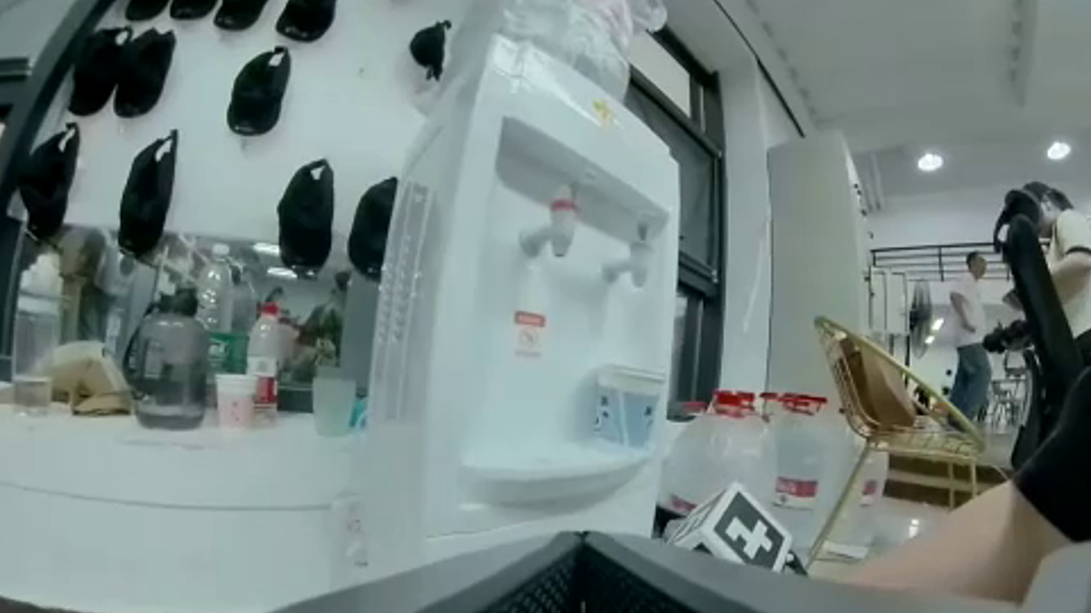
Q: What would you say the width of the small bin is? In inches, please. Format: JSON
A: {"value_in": 2.4}
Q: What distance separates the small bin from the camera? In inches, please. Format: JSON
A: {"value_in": 12.7}
